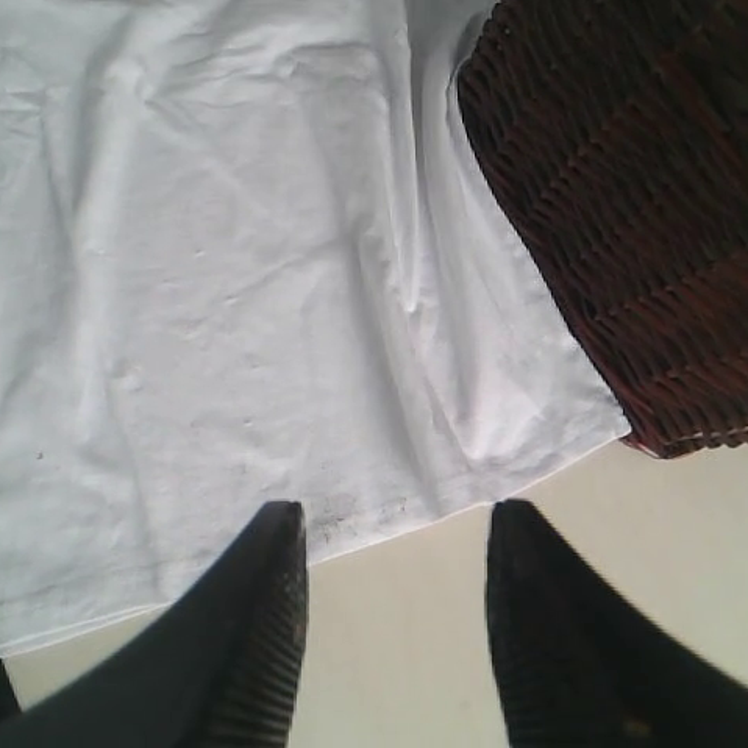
**The cloth at (216, 275): still ahead of the fingertips after they advance 7 inches in the direction they face?
[a] Yes
[b] No**
[a]

**Should you shift left or right to be lined up with the cloth at (216, 275)?
[a] right
[b] left**
[b]

